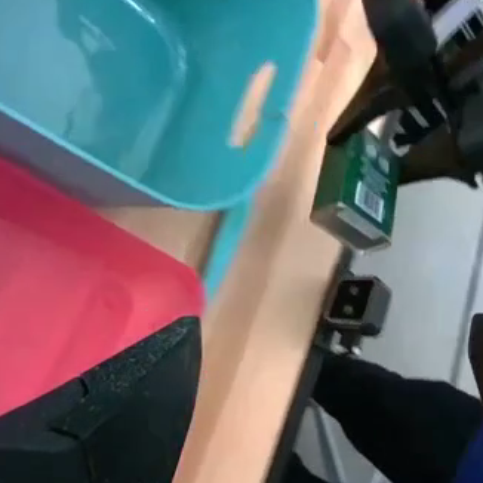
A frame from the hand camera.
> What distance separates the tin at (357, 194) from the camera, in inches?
12.7 in
